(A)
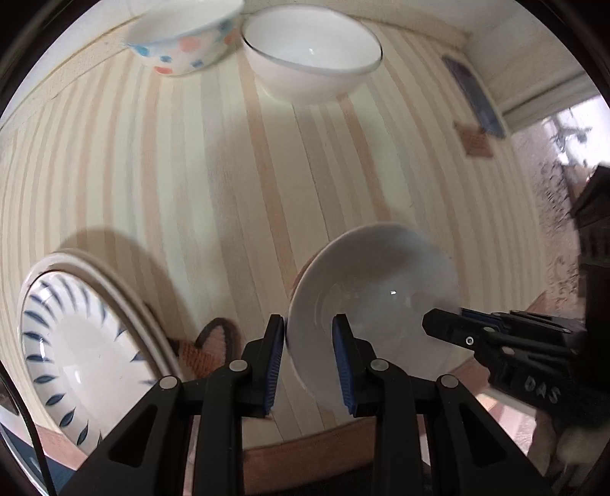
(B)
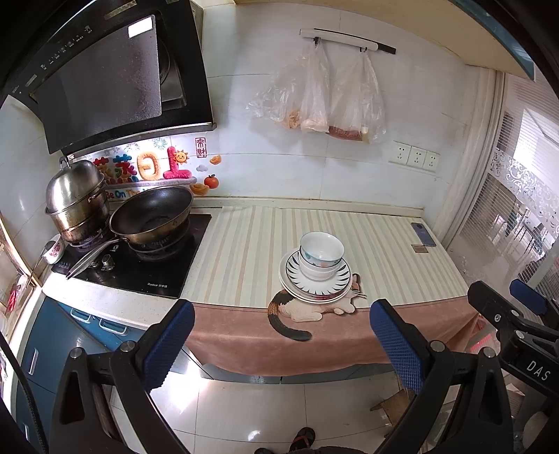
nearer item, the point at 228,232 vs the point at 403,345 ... point at 403,345
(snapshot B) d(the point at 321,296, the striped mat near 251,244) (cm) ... 30
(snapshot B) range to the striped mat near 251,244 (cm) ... 70
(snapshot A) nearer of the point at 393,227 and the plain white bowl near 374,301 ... point at 393,227
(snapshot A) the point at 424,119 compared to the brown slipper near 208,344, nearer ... brown slipper near 208,344
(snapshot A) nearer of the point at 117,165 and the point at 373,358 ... point at 373,358
